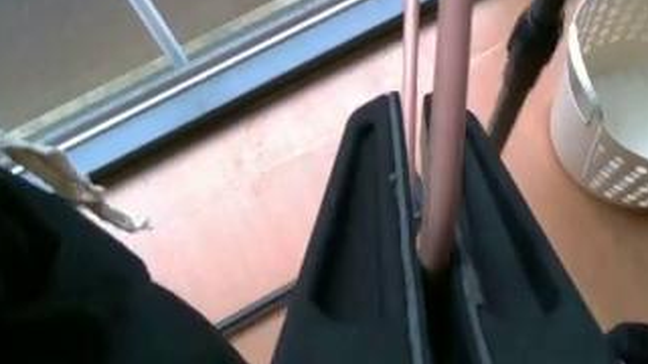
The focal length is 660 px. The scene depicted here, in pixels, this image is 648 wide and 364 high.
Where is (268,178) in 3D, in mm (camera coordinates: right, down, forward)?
(-104, -9, 1249)

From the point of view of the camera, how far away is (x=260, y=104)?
1289mm

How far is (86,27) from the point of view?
1.009 metres

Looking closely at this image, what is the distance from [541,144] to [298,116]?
0.468m

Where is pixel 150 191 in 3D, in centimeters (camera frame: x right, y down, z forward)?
(-32.4, 1.4, 126.1)

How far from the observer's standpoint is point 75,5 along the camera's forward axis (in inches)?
37.73

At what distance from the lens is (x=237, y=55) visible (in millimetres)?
1253

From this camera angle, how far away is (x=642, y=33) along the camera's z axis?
3.864 feet

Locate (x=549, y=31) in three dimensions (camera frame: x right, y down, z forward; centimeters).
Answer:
(14.8, -10.0, 42.1)

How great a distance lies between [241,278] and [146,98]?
378 millimetres

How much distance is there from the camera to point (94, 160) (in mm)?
1224

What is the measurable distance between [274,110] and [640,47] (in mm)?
711

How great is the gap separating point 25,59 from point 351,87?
1.887 ft

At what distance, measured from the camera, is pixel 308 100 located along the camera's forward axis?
1.287 meters

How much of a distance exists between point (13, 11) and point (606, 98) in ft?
3.354

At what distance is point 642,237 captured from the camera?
3.844 feet

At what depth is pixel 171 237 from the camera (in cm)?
123.3
